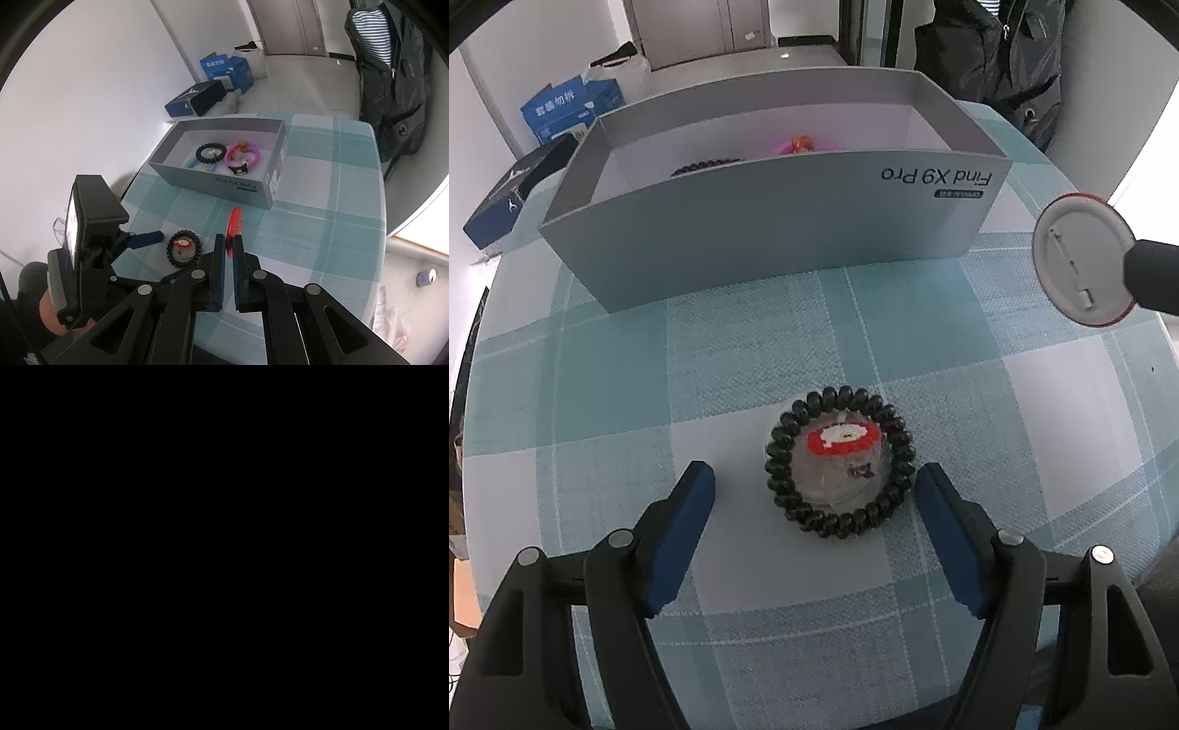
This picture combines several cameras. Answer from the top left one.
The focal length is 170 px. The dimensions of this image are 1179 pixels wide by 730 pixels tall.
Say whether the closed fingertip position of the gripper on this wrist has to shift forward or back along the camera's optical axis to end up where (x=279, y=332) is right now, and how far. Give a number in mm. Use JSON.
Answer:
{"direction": "back", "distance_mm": 86}

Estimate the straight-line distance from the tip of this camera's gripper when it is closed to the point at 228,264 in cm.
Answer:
7.6

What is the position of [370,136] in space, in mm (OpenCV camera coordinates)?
(232, -96, 201)

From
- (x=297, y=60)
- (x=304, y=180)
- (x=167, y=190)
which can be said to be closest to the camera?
(x=304, y=180)

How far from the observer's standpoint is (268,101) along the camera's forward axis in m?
1.072

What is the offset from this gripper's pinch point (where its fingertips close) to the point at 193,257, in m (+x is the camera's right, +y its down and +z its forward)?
(-0.045, 0.041, 0.072)

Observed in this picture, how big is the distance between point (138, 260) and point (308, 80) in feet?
5.255

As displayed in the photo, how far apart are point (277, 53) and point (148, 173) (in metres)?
2.417

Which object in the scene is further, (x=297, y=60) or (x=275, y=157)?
(x=297, y=60)

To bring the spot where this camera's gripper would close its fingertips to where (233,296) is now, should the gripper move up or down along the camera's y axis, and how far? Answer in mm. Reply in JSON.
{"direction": "down", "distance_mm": 75}

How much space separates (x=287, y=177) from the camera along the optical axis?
221 millimetres

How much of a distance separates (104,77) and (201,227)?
1.020 meters

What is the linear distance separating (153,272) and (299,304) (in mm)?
215

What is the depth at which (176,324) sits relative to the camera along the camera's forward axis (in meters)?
0.047

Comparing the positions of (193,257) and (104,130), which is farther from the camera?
(104,130)

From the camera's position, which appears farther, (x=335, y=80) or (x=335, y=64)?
(x=335, y=64)

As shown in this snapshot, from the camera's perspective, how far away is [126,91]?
0.751 metres

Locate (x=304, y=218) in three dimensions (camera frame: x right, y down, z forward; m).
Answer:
(0.087, 0.027, 0.186)

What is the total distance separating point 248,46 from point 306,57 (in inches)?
38.05

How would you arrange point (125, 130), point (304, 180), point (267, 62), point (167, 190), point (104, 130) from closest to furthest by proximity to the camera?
point (304, 180) < point (167, 190) < point (104, 130) < point (125, 130) < point (267, 62)

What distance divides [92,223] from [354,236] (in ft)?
0.765

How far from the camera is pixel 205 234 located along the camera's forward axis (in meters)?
0.220

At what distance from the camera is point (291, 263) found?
0.544 feet

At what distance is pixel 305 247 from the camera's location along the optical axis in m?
0.169

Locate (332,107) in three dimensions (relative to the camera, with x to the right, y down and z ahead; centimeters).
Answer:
(66.1, -55.8, 85.9)

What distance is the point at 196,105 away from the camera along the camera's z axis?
90.9 centimetres

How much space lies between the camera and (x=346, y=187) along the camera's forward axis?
183 millimetres
